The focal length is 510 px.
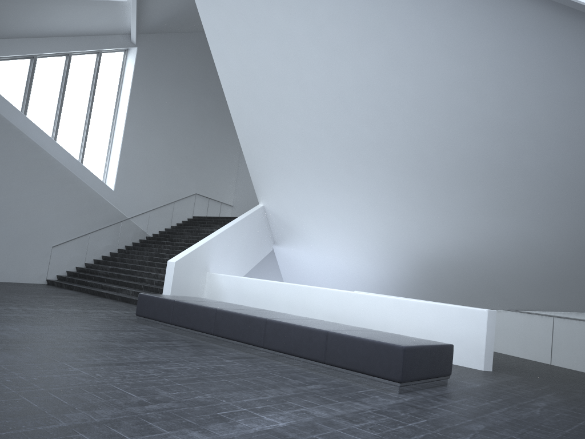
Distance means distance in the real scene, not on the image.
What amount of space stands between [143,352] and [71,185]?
1284cm

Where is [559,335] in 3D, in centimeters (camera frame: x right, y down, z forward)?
(607, 263, 1152)

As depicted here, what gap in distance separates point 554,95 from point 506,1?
172 centimetres

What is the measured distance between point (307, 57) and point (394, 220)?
486 centimetres

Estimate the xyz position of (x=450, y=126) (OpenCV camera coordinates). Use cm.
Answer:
(316, -186, 1015)

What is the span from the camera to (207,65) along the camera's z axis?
24.5 meters

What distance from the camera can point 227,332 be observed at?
8.10 m

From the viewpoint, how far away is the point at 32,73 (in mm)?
16722

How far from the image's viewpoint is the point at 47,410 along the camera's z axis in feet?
12.6

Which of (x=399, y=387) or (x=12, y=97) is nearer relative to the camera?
(x=399, y=387)

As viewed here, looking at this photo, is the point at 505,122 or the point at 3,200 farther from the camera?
the point at 3,200

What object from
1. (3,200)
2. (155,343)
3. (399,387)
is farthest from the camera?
(3,200)

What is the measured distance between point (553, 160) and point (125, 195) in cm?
1587

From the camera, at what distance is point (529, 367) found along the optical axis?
10.6 meters

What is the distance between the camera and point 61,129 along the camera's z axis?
18027 mm

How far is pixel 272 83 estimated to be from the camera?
13.2 metres

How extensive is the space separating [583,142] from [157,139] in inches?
673

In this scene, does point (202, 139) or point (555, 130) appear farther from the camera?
point (202, 139)

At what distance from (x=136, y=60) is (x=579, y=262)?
1725 centimetres

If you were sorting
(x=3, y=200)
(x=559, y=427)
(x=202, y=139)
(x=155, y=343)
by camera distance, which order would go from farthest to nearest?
(x=202, y=139), (x=3, y=200), (x=155, y=343), (x=559, y=427)

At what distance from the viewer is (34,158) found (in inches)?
647

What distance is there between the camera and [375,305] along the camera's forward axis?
1075 cm

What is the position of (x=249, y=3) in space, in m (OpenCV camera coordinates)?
(-0.98, -4.99, 11.69)
